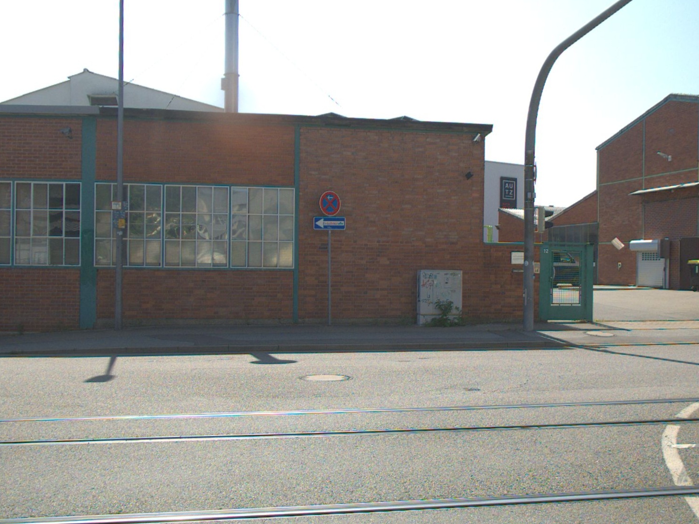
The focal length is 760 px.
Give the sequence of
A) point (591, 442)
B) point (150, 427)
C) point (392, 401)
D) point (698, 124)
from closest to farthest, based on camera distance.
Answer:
point (591, 442) < point (150, 427) < point (392, 401) < point (698, 124)

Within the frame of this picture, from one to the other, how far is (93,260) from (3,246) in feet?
7.62

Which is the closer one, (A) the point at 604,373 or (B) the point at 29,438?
(B) the point at 29,438

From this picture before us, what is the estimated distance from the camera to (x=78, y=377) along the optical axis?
1131 centimetres

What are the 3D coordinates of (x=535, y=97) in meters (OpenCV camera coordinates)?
(4.52, -3.81, 18.49)

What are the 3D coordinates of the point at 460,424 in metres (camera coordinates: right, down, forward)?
(1.08, 1.51, 7.41)

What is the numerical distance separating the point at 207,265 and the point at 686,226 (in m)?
24.8

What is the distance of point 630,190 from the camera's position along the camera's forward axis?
129ft

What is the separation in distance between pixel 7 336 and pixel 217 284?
5.14 meters

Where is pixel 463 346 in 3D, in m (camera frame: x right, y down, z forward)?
(2.46, 1.73, 16.41)

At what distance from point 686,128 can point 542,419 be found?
103 ft

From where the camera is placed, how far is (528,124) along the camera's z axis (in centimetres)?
1878

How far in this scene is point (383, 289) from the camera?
19.9 metres

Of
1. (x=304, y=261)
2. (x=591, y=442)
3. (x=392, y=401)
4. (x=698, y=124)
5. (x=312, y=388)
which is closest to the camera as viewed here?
(x=591, y=442)

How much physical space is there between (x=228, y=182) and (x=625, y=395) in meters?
12.5

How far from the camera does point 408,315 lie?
19.8 metres

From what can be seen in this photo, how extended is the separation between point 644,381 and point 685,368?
1.73 meters

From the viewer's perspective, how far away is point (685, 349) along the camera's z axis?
15.9 metres

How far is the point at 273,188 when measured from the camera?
19412 millimetres

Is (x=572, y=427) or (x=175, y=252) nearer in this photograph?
(x=572, y=427)

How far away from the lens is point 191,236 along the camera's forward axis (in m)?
19.1

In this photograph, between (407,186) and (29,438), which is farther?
(407,186)

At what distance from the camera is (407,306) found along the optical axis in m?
20.0
